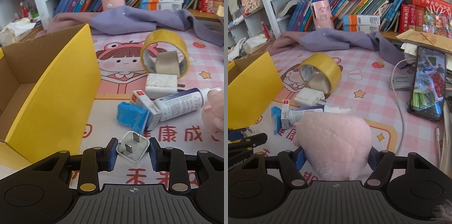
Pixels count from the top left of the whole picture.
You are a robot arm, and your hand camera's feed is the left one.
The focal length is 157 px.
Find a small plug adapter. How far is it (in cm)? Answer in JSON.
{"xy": [133, 146], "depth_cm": 13.5}
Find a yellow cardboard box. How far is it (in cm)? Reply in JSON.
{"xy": [54, 93], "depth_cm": 14.8}
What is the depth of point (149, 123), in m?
0.207
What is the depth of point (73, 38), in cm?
18.3
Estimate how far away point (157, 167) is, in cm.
9.6
